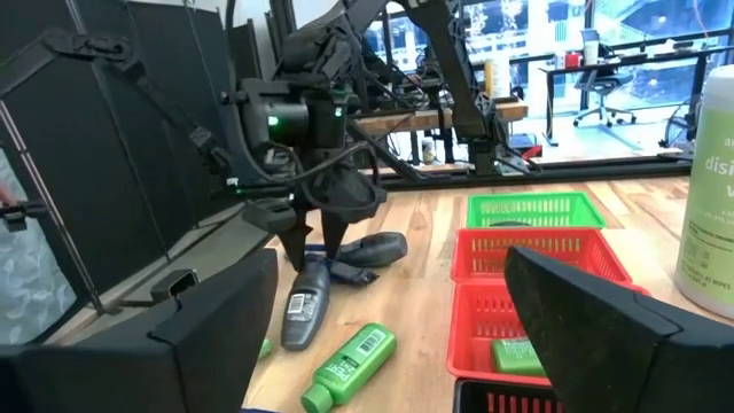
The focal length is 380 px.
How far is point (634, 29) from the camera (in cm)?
376.7
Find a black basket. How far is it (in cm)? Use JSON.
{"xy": [479, 396], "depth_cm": 24.3}
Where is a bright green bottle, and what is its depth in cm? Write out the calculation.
Position in the image: (356, 361)
Endpoints: (332, 355), (362, 385)
Span in pixels = √((362 - 332)² + (385 - 355)²) = 42 px
Physical span ≈ 3.5 cm
Depth = focal length · physical span / span in pixels = 380 · 3.5 / 42 = 31.7 cm
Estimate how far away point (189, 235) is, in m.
3.07
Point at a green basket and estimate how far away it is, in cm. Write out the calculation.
Position in the image: (536, 208)
Endpoints: (469, 209), (595, 209)
Span in pixels = 595 - 469 = 126 px
Physical span ≈ 16.1 cm
Depth = focal length · physical span / span in pixels = 380 · 16.1 / 126 = 48.6 cm
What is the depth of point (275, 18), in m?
0.73
